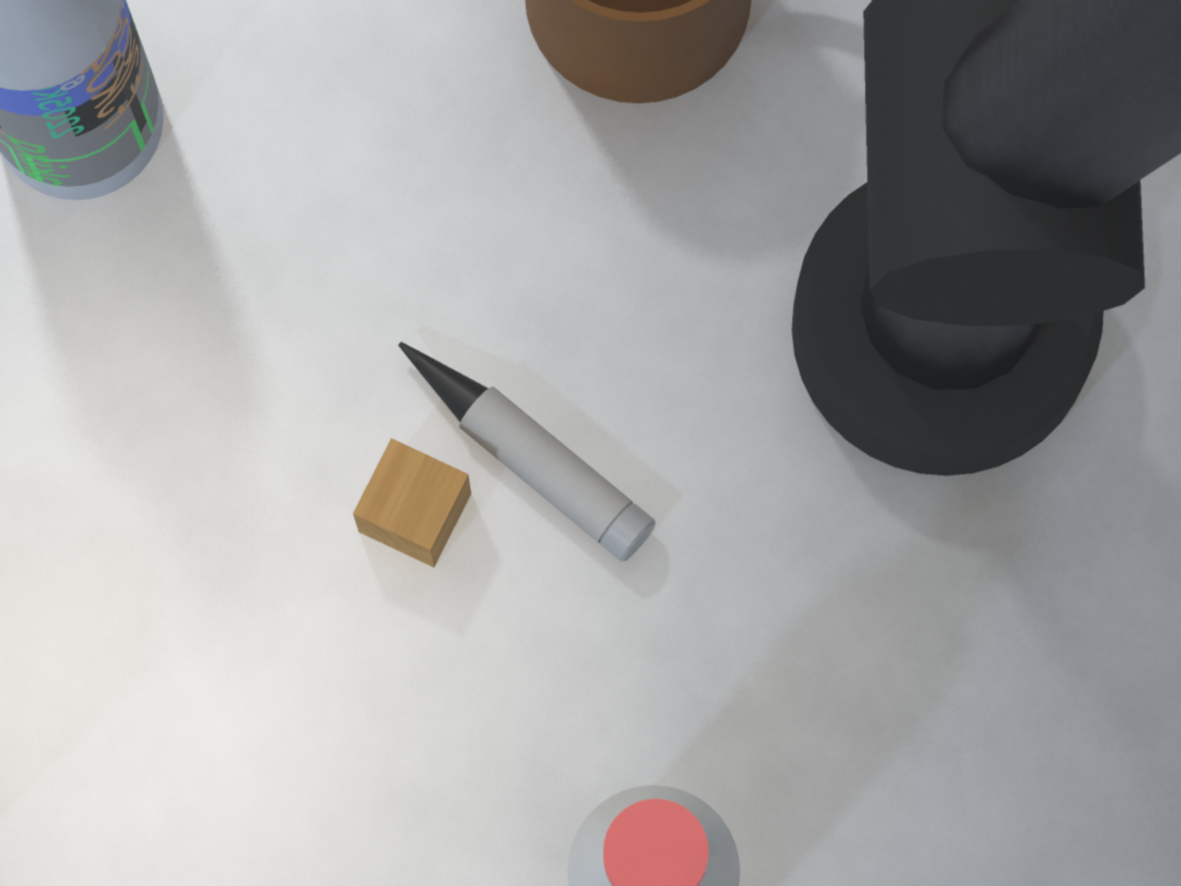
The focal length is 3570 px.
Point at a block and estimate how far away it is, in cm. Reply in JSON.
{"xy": [412, 502], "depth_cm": 116.4}
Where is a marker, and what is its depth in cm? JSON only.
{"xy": [538, 458], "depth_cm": 117.8}
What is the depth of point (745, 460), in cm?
119.6
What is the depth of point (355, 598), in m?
1.19
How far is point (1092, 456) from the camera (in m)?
1.20
